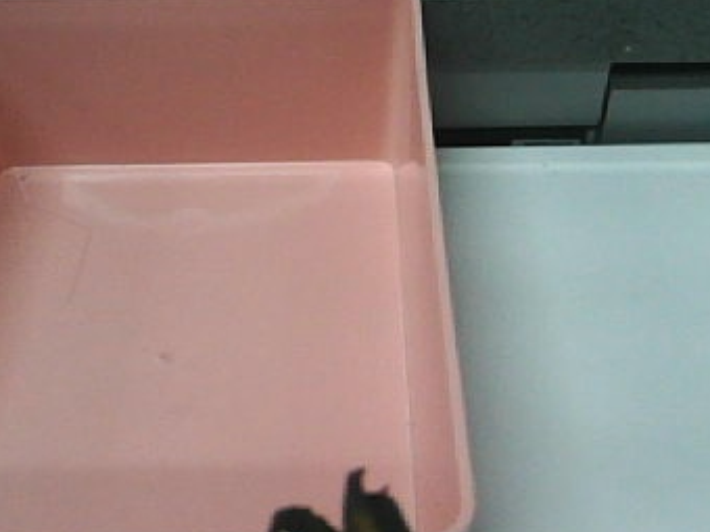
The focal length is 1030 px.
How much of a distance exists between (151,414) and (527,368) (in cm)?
16.8

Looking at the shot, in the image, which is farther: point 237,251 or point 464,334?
point 237,251

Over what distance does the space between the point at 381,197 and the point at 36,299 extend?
0.611ft

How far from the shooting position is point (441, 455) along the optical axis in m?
0.332

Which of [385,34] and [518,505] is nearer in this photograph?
[518,505]

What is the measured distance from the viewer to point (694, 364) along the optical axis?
1.529ft

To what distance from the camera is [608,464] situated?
0.425m

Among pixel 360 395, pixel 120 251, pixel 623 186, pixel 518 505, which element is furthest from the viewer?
pixel 623 186

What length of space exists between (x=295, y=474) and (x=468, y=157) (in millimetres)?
238

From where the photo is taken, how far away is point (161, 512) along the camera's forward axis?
404 mm

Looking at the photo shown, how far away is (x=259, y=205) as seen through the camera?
0.549 meters

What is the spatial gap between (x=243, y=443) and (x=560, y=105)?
0.277 metres

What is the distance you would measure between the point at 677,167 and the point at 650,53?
0.067 metres

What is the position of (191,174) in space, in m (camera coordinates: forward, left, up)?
(0.569, 0.091, 0.051)

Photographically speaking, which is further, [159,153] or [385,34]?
[159,153]

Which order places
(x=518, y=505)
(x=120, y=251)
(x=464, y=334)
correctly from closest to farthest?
(x=518, y=505), (x=464, y=334), (x=120, y=251)

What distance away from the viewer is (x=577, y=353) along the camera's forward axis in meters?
0.471

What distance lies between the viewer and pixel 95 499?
408 mm

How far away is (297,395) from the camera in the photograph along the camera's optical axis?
1.476ft

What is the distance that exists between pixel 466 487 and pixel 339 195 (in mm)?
287

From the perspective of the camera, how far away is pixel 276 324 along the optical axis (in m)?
0.483

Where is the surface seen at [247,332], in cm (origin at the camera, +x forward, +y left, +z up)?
(47.8, 5.0, -3.1)

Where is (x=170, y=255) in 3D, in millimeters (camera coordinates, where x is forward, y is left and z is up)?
(519, 94, 5)
